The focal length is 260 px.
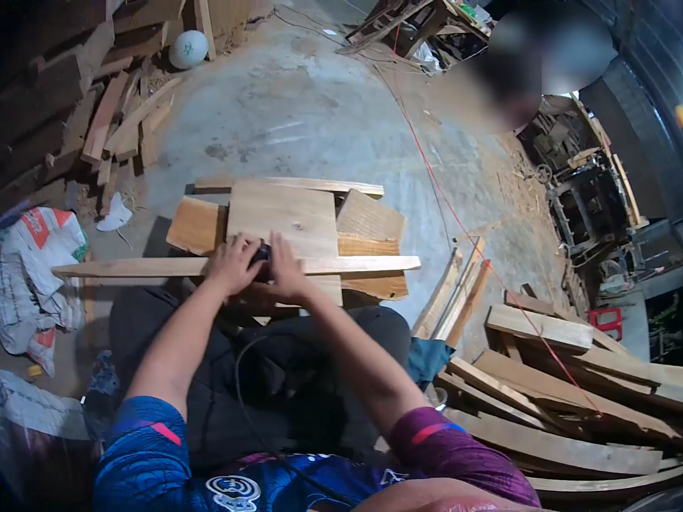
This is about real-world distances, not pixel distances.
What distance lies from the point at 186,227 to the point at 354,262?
438 millimetres

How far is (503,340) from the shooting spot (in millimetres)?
1053

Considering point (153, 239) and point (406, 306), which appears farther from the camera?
point (406, 306)

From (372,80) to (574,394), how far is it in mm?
1832

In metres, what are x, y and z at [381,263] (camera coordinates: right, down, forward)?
(0.108, 0.020, 0.714)

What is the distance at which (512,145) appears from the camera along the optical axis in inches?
77.13

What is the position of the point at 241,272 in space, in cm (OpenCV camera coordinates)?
(-20.4, 3.3, 51.0)

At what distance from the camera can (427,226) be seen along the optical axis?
3.512 ft

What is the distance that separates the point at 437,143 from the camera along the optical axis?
1.312m

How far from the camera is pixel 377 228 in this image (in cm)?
82.9

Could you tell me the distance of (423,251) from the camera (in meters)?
1.017

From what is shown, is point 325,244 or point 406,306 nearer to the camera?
point 325,244

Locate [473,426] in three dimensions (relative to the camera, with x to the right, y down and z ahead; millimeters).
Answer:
(437, 583, 674)

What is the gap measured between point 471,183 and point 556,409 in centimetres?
124.7

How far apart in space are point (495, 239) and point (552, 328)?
0.641 m

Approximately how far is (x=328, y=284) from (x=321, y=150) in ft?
1.842

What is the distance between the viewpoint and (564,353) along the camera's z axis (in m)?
0.748

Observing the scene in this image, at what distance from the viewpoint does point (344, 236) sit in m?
0.753

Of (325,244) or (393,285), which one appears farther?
(393,285)

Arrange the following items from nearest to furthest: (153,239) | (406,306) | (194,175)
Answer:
(153,239) → (194,175) → (406,306)

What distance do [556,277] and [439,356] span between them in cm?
173.0

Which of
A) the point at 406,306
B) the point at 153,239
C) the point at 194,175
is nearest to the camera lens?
the point at 153,239

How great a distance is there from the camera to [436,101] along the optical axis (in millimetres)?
1518
